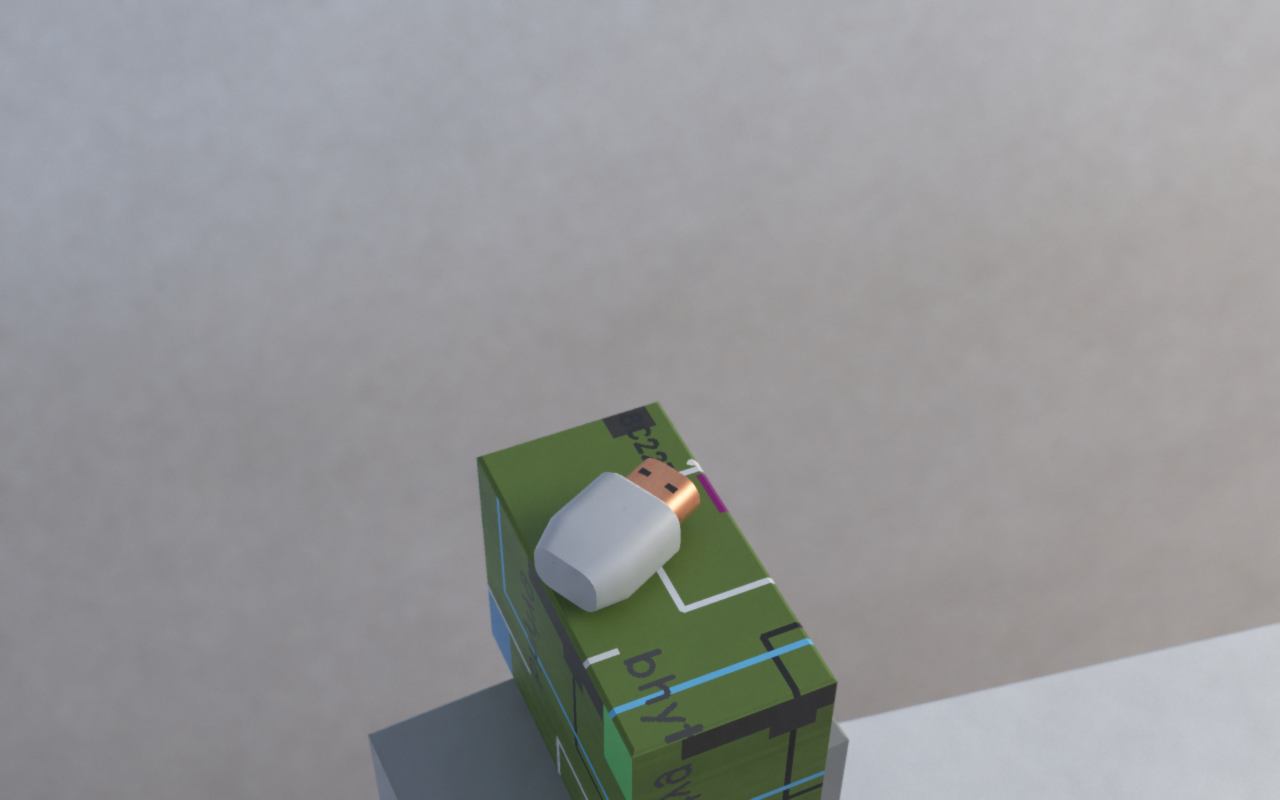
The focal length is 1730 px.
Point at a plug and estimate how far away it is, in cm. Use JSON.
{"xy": [615, 534], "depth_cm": 26.8}
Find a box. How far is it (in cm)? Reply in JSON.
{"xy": [657, 655], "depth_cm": 26.6}
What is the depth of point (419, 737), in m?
0.315
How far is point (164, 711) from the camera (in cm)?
78.5
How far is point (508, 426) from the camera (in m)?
0.717
